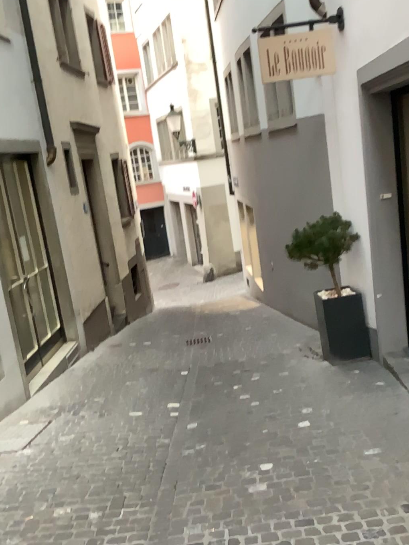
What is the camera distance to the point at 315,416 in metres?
4.80

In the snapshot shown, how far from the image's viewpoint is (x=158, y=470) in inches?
165

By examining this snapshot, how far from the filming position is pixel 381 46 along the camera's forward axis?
459 cm

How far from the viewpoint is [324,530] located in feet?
9.90

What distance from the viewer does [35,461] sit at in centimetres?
466

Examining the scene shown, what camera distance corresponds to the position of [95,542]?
3.27m

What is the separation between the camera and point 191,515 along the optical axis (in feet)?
11.2
